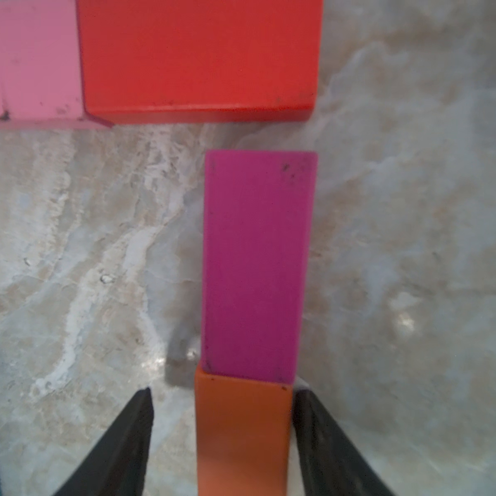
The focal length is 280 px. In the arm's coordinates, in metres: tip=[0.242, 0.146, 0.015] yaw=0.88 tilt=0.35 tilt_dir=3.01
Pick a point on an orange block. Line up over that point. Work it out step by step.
Orange block: at (242, 433)
Where the gripper would land: (230, 406)
Gap right in the picture ~ 0.005 m
Gap up in the picture ~ -0.002 m
Picture right, in the arm's axes = (cos(yaw), sin(yaw)) = (cos(0.88), sin(0.88)) = (0.637, 0.771)
Picture up, in the arm's axes = (-sin(yaw), cos(yaw)) = (-0.771, 0.637)
Move = gap right * picture right + gap up * picture up = 0.005 * (0.637, 0.771) + (-0.002) * (-0.771, 0.637) = (0.005, 0.003) m
Goal = tip + move = (0.242, 0.146) + (0.005, 0.003) = (0.247, 0.149) m
Length of the move = sqrt(0.005**2 + 0.003**2) = 0.006 m
Lined up before moving (within 0.02 m)? 0.006 < 0.02, so yes
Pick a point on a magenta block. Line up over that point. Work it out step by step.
Magenta block: at (257, 265)
Where the gripper would land: (230, 406)
Gap right in the picture ~ 0.009 m
Gap up in the picture ~ 0.049 m
Picture right, in the arm's axes = (cos(yaw), sin(yaw)) = (cos(0.88), sin(0.88)) = (0.637, 0.771)
Picture up, in the arm's axes = (-sin(yaw), cos(yaw)) = (-0.771, 0.637)
Move = gap right * picture right + gap up * picture up = 0.009 * (0.637, 0.771) + 0.049 * (-0.771, 0.637) = (-0.032, 0.038) m
Goal = tip + move = (0.242, 0.146) + (-0.032, 0.038) = (0.210, 0.184) m
Length of the move = sqrt((-0.032)**2 + 0.038**2) = 0.050 m
Lined up before moving (within 0.02 m)? 0.050 >= 0.02, so no
